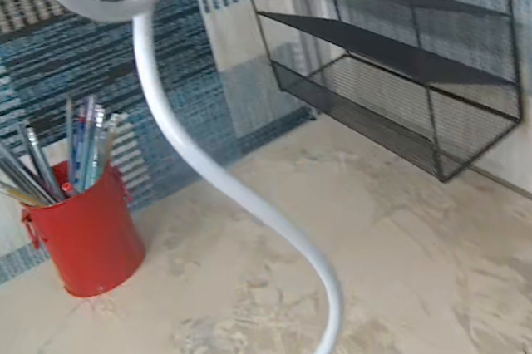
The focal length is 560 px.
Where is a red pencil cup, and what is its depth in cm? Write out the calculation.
Location: (89, 236)
Edge pixels: (70, 196), (114, 287)
Span in the image = √((114 − 70)² + (287 − 196)²) = 101 px
Real span ≈ 11.1 cm
Distance from the camera = focal length × real span ÷ span in the image = 560 × 11.1 ÷ 101 = 61.5 cm
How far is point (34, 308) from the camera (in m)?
0.619
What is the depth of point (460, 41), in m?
0.639
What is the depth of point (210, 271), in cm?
61.7
